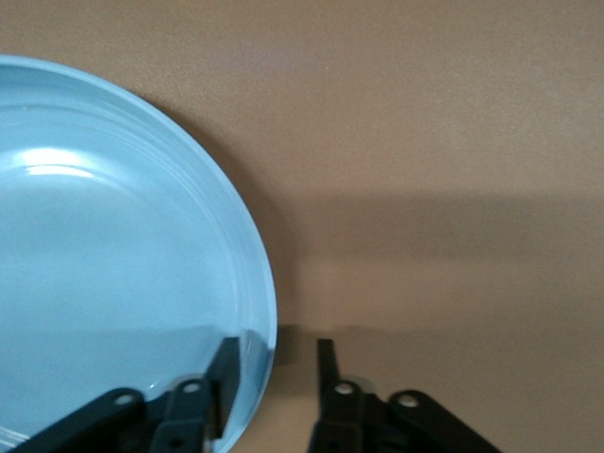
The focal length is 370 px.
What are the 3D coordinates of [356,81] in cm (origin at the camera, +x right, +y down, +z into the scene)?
(2.2, -6.2, 15.3)

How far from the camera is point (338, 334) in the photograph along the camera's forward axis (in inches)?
6.86

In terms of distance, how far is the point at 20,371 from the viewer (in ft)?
0.551

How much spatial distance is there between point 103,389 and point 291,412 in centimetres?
9.0

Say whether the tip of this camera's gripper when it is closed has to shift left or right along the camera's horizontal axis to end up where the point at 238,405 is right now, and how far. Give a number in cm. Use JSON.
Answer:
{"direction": "left", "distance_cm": 1.8}

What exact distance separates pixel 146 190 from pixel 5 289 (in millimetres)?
80

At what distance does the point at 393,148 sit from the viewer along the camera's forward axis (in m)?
0.159

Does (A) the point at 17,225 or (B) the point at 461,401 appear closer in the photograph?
(A) the point at 17,225

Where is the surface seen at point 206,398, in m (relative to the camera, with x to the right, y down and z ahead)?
(-0.030, 0.053, 0.112)

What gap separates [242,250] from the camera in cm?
15.4

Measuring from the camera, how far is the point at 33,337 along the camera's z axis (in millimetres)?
165

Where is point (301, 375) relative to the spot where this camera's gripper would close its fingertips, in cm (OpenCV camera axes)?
(0.9, 1.2, 1.4)

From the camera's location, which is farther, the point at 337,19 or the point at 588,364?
the point at 588,364

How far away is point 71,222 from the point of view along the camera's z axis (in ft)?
0.515

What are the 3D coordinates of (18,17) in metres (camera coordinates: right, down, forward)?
(-0.116, -0.085, 0.147)

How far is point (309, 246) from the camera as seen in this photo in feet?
0.546

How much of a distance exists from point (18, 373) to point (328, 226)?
0.522 feet

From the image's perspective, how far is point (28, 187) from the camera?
15.4cm

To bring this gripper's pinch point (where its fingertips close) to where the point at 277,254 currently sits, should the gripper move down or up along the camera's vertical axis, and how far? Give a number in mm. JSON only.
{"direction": "up", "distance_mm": 48}

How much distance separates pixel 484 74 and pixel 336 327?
0.129 m

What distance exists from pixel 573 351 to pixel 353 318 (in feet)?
0.362

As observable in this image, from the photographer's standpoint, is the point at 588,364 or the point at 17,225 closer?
the point at 17,225

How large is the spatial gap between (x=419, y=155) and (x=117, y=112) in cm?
12.6

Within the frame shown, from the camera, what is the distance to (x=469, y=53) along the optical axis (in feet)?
0.499

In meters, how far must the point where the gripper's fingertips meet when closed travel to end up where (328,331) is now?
0.027
